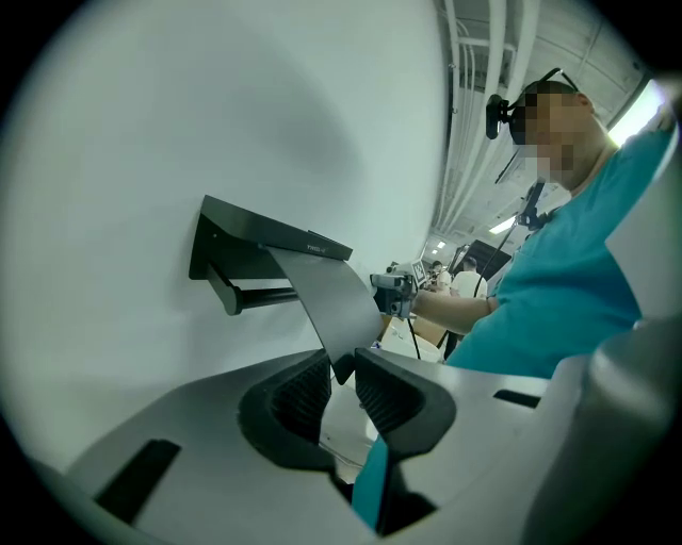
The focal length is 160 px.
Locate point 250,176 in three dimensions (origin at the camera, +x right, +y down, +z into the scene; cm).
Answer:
(-11.1, -11.9, 16.6)

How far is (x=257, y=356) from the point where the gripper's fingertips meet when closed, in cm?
31.7

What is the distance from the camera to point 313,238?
14.5 centimetres

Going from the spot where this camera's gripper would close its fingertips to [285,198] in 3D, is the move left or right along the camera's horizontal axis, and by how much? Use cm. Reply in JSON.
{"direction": "left", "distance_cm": 9.2}

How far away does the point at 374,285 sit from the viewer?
0.356 meters

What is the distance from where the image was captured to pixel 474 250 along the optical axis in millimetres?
3692

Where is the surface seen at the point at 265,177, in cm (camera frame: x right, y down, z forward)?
(-9.9, -12.5, 18.2)

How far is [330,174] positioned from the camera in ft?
0.899

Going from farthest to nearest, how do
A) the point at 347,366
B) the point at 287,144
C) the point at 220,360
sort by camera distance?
the point at 220,360 → the point at 287,144 → the point at 347,366

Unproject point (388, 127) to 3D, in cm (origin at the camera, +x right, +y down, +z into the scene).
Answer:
(13.8, -42.2, 36.3)

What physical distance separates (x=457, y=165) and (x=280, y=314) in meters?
2.440

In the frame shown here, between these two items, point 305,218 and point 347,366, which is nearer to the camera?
point 347,366

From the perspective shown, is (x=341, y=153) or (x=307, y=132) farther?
(x=341, y=153)

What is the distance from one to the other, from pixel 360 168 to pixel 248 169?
0.279 m

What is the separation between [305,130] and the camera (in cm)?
18.5

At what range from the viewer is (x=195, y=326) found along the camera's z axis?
173 mm

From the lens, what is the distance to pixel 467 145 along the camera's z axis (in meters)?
1.145

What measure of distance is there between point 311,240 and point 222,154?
0.139 m

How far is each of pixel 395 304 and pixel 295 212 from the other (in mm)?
304

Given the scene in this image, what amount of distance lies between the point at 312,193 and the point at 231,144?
0.498ft

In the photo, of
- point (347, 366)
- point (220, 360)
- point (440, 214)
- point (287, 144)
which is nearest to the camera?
point (347, 366)

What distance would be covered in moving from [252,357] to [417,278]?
43.3cm

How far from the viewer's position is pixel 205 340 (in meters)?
0.192

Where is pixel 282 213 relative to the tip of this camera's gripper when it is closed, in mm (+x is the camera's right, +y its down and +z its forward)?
(-98, -145, 124)

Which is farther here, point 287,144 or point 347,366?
point 287,144

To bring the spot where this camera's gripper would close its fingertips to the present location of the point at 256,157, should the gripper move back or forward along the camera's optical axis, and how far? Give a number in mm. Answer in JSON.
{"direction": "forward", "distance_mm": 47}

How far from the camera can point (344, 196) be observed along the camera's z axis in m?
0.344
